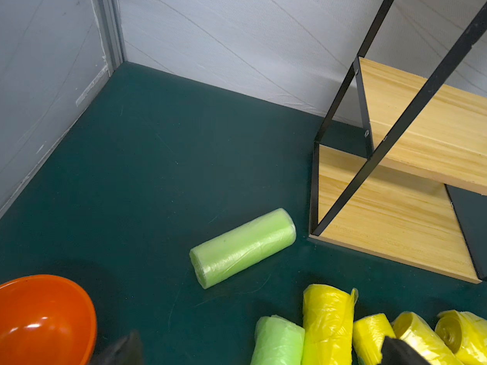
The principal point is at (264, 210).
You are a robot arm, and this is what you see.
In cm, how far is the light green roll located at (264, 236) from the fingertips along x, y and z, given camera axes x right, y down, z forward? Positive values mean it lies in that axis's positive direction from the fingertips.
Answer: (0.2, -1.4, 24.0)
